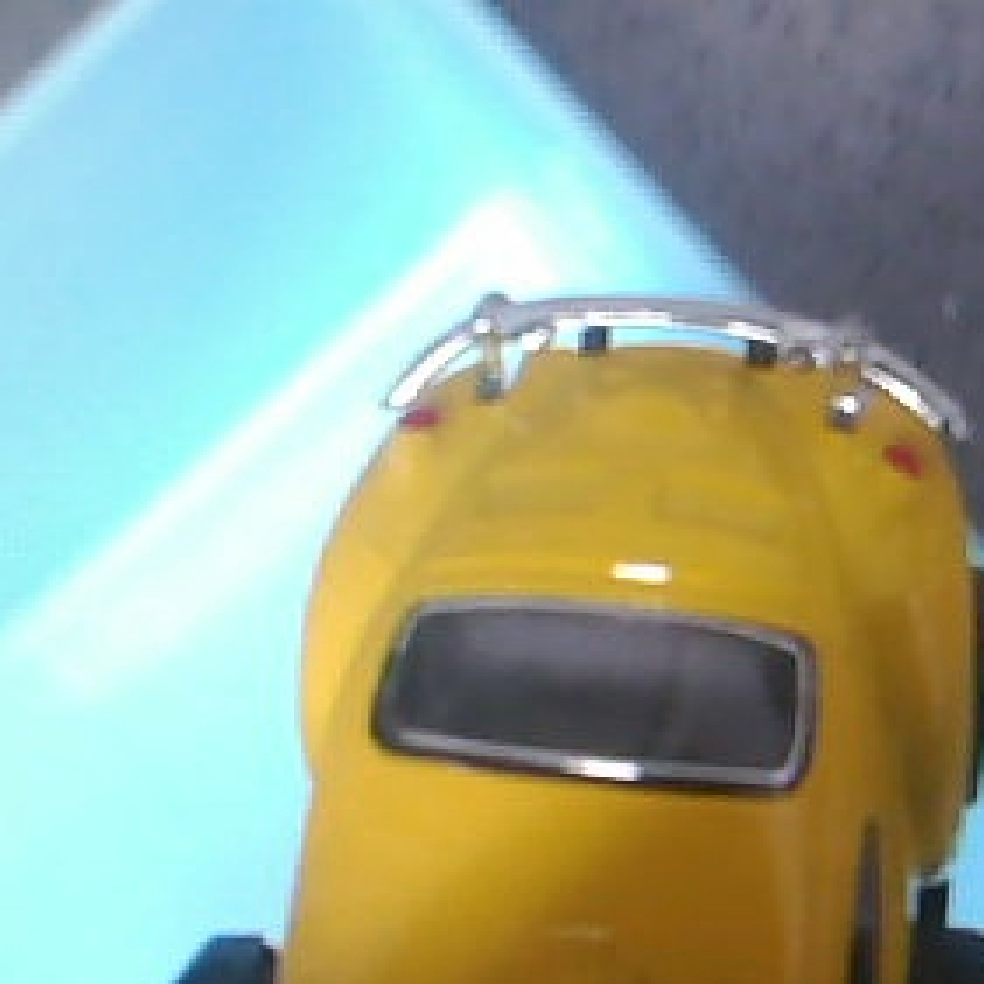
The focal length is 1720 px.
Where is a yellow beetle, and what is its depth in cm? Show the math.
Location: (653, 611)
Endpoints: (290, 917), (905, 967)
Apparent size = √((905 - 290)² + (967 - 917)²) = 617 px
Actual size ≈ 3.5 cm
Distance from the camera = focal length · actual size / apparent size = 1720 · 3.5 / 617 = 9.8 cm
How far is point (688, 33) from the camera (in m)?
0.337
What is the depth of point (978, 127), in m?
0.318
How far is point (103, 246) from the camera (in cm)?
27.9
